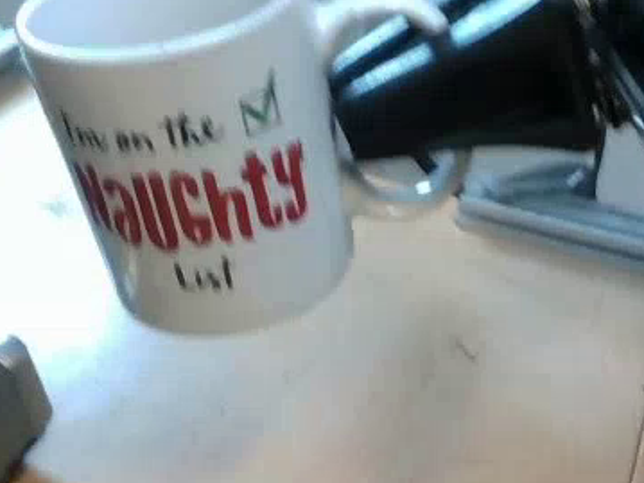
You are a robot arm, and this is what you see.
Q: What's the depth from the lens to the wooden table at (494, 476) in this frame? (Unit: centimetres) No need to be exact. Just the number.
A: 47
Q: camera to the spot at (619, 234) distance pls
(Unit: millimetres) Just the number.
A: 630
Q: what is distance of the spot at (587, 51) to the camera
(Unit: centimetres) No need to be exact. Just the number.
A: 29
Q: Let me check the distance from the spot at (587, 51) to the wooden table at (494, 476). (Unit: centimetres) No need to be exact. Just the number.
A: 24
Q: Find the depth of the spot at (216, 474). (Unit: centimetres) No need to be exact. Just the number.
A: 46
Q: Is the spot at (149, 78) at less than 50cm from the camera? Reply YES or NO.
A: YES
